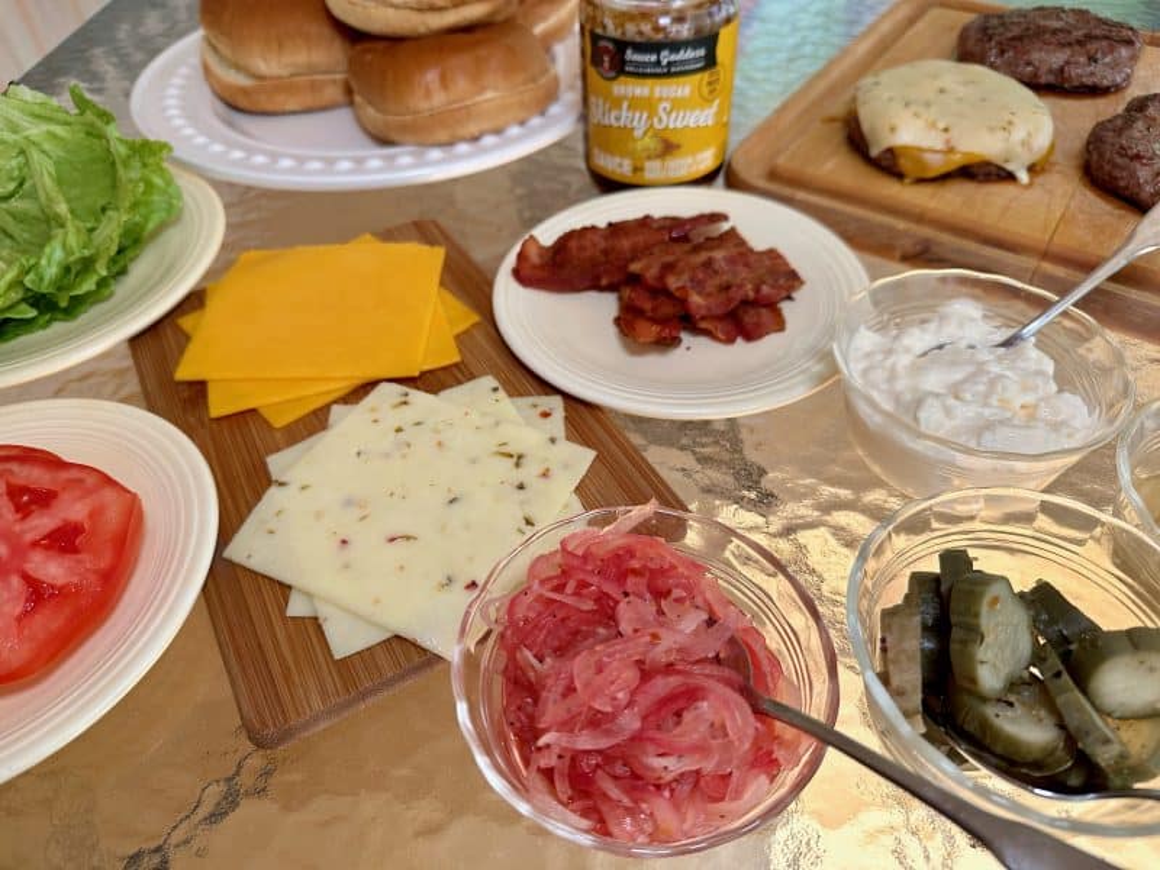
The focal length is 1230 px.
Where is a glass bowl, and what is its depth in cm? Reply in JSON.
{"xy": [735, 580], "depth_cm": 39.2}
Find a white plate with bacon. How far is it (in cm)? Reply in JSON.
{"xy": [677, 303], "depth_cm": 48.9}
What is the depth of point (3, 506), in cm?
38.7
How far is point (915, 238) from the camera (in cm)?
54.5
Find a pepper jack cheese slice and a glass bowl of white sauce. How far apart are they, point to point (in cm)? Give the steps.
Pepper jack cheese slice: pixel (408, 509), depth ≈ 42.9 cm
Glass bowl of white sauce: pixel (973, 382), depth ≈ 42.9 cm
Difference in the image plane ≈ 20.2 cm
Depth difference = 42.9 - 42.9 = 0.0 cm
Distance = sqrt(difference in the image plane^2 + depth difference^2) = sqrt(20.2^2 + 0.0^2) = 20.2 cm
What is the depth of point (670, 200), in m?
0.565
